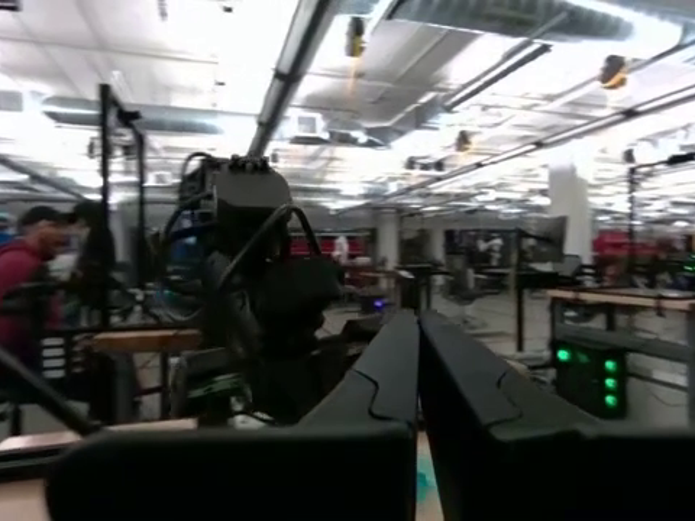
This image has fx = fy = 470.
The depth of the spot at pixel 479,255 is 538 cm.
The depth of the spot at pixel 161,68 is 438 cm.
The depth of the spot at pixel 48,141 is 496 cm.
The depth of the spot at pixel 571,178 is 509 cm.
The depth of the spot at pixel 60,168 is 505 cm.
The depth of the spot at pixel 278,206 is 37 cm.
